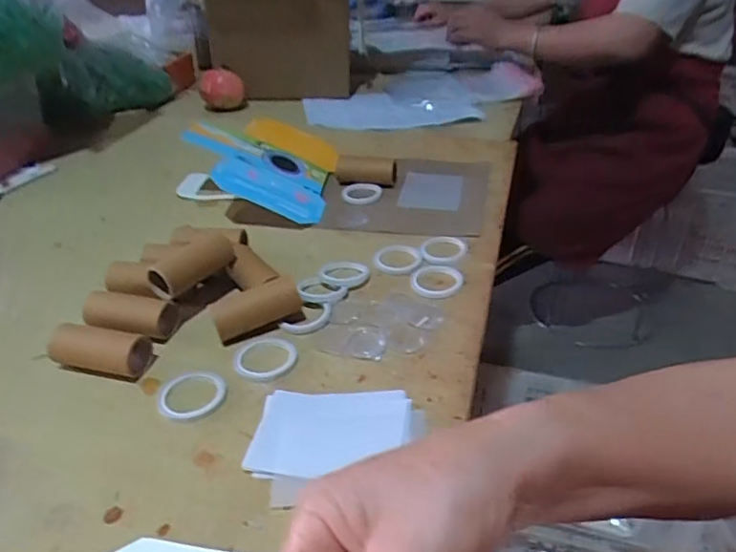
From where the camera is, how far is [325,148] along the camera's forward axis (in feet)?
2.501

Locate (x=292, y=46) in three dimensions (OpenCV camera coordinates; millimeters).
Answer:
(-131, -395, 985)

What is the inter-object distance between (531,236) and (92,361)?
3.432 feet

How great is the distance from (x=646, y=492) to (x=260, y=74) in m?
1.013

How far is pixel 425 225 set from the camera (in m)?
0.612

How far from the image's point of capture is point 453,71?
118.6 centimetres

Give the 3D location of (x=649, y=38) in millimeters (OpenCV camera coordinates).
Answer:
(573, -484, 1168)

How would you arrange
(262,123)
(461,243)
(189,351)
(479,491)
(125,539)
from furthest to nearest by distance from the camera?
(262,123)
(461,243)
(189,351)
(125,539)
(479,491)

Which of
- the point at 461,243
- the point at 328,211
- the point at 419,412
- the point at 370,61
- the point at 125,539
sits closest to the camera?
the point at 125,539

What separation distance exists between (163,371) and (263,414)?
10.0cm

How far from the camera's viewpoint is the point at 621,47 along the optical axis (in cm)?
116.1

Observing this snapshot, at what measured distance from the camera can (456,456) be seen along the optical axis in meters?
0.223

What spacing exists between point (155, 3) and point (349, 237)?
69.2 cm

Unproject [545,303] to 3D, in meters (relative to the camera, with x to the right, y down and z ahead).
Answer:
(0.541, 0.083, 1.750)

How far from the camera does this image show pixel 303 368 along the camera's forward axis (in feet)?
1.450

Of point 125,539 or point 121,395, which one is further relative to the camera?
point 121,395

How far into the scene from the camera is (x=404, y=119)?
40.94 inches

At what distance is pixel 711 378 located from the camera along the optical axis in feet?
1.032

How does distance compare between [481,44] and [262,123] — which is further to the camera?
[481,44]

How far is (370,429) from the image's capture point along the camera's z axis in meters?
0.385

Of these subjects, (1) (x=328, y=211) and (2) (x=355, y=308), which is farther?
(1) (x=328, y=211)

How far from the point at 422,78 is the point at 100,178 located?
679 mm

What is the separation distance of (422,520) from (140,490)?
0.740 ft
